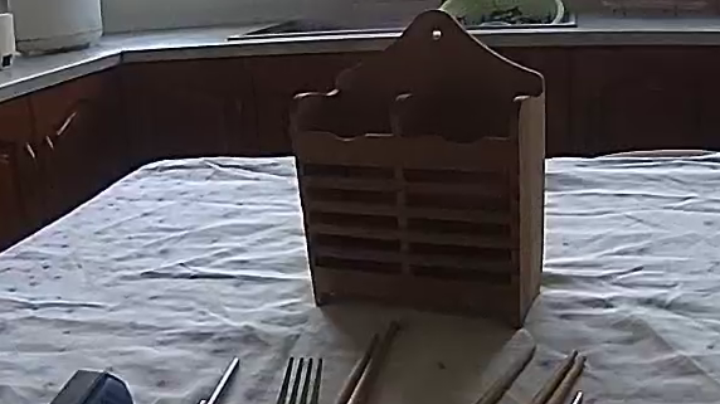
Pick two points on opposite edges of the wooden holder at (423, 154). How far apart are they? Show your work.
Actual span ~ 18.6 cm
Edge pixels: (415, 305), (419, 15)
Apparent span = sqrt((419 - 415)**2 + (305 - 15)**2) = 290 px
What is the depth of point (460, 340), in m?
0.44
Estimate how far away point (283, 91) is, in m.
1.69
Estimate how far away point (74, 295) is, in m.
0.51
